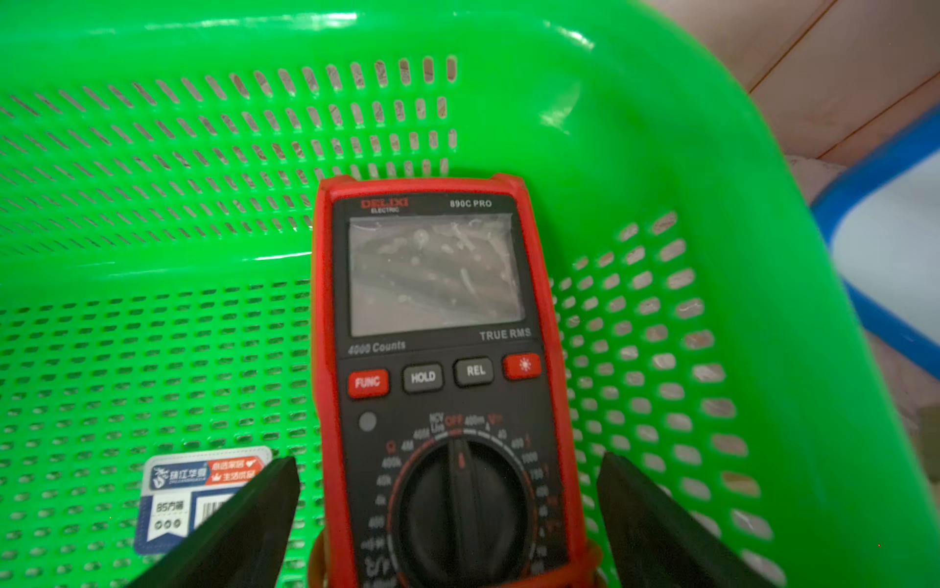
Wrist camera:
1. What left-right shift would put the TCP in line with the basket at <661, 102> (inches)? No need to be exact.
right: 2 in
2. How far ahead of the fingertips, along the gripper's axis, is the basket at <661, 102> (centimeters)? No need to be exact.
about 3 cm
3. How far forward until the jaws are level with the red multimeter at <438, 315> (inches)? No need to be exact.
about 1 in
